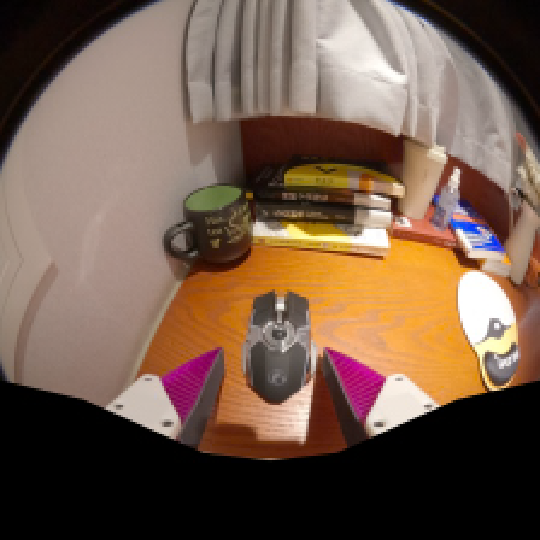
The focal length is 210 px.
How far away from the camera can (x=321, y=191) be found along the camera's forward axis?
1.022ft

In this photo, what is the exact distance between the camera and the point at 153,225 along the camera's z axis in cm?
21.9

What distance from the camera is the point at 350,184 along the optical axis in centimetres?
30.3

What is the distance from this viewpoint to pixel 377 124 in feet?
0.541

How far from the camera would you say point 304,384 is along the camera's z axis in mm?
180

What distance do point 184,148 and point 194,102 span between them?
2.80 inches

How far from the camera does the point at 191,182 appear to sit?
0.280 meters

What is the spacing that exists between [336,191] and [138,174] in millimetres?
279

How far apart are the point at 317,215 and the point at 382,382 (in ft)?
0.874

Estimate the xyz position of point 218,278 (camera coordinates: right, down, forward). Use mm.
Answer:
(-74, 13, 291)

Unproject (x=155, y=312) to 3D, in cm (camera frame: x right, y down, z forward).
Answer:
(-14.8, 5.5, 23.9)

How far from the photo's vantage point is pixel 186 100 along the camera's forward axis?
20.3 cm

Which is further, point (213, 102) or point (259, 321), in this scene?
point (213, 102)

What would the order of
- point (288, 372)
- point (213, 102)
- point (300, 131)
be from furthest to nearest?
point (300, 131) → point (213, 102) → point (288, 372)

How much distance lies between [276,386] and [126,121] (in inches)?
11.50

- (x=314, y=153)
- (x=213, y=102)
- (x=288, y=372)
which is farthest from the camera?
(x=314, y=153)

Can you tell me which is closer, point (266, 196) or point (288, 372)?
point (288, 372)

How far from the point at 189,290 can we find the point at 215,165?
8.90 inches

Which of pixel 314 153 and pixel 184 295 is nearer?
pixel 184 295

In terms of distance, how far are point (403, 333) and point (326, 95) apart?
29.1 centimetres

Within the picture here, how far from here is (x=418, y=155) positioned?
0.814ft

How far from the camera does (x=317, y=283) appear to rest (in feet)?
0.902

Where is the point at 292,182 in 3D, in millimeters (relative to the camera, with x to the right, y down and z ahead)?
(37, -144, 327)
